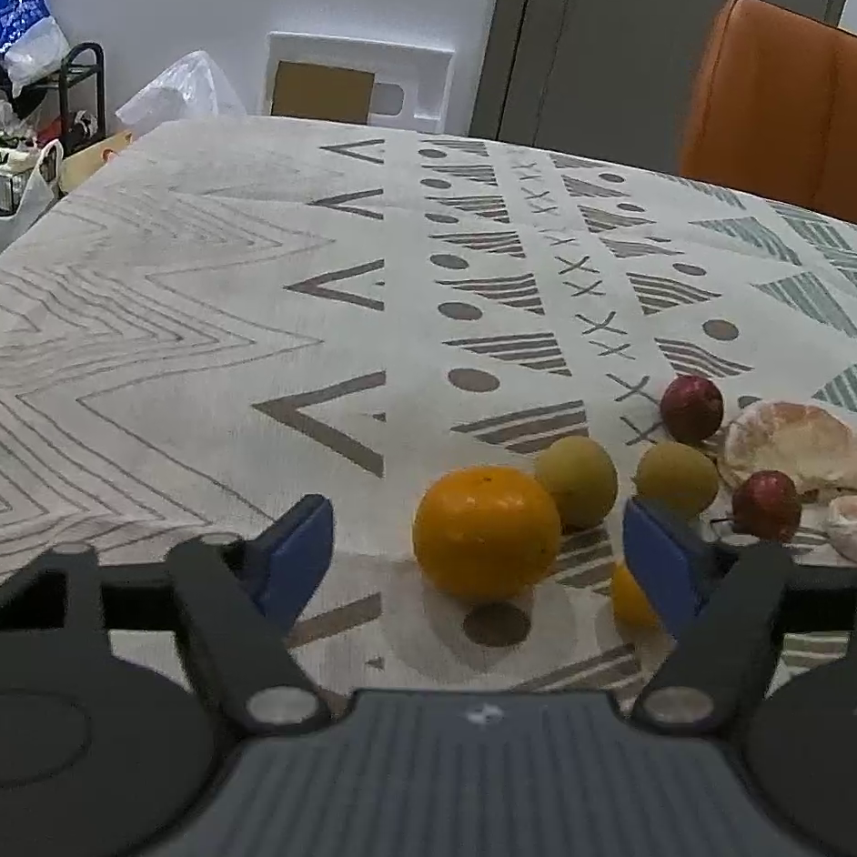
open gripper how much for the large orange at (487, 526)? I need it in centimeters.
3.8cm
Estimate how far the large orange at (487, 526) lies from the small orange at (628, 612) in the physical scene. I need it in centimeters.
4.9cm
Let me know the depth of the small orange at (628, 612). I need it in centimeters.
17.4cm
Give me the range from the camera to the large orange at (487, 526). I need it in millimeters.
165mm
